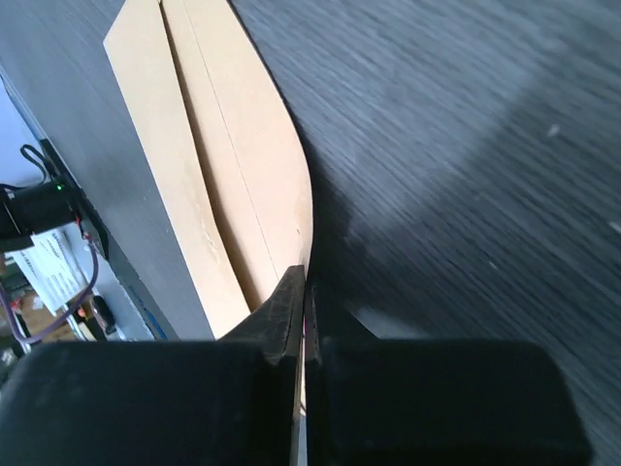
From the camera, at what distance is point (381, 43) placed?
90 millimetres

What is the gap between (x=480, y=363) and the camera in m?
0.033

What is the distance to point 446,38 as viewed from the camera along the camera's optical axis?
7.8cm

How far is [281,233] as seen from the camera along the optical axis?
6.01 inches

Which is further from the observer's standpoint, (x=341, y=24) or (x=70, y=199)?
(x=70, y=199)

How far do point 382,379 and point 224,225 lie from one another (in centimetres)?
16.7

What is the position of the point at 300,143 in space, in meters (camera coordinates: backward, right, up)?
(-0.124, -0.004, 0.029)

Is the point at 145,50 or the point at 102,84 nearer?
the point at 145,50

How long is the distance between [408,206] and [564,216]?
0.037 meters

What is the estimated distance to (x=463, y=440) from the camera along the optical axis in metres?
0.029

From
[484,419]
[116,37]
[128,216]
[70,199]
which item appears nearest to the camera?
[484,419]

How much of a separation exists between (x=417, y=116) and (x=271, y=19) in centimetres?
5.7

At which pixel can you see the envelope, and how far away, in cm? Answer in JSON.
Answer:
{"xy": [229, 165], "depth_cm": 16.4}

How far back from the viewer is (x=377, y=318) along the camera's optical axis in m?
0.133

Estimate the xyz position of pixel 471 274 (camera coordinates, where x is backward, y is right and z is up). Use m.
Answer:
(-0.097, 0.041, -0.011)

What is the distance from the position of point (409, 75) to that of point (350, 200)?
0.043m

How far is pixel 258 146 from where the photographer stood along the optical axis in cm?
14.2

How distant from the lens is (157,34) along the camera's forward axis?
0.168m
